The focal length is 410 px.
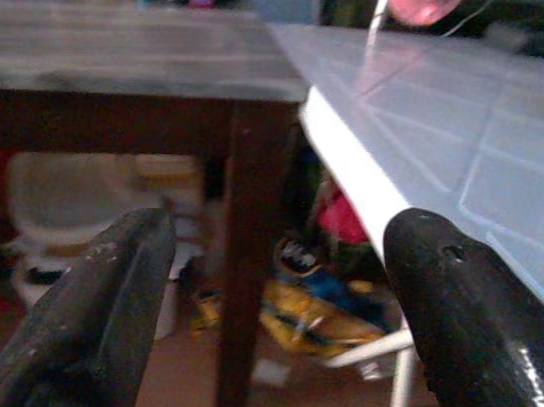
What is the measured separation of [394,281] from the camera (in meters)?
0.099

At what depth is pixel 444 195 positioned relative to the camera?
0.814 feet

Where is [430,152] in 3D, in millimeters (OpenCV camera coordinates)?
(115, -37, 298)

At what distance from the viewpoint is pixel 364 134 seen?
311 mm

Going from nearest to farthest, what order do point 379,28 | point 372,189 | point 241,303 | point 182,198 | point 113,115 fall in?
point 372,189, point 113,115, point 241,303, point 379,28, point 182,198

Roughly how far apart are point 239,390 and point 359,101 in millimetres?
591

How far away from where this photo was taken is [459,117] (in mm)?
373

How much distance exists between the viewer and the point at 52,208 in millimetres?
819

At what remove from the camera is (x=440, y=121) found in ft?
1.168

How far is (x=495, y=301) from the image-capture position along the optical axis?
6.5 cm

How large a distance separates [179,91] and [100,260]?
13.00 inches

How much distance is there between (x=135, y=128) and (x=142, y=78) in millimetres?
59

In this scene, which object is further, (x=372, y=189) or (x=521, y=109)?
(x=521, y=109)

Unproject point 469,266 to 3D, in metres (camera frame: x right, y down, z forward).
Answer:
(0.035, 0.011, 0.072)

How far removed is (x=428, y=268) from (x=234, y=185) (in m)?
0.386

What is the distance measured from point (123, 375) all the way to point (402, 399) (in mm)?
646

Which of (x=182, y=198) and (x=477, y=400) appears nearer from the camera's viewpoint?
(x=477, y=400)

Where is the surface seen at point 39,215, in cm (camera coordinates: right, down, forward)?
(-47.0, 2.5, 80.4)

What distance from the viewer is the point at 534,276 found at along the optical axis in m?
0.195

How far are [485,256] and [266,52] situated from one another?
0.435m

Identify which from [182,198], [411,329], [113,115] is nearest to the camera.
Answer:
[411,329]

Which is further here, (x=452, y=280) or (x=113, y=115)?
(x=113, y=115)

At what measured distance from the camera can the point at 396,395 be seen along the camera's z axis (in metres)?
0.620
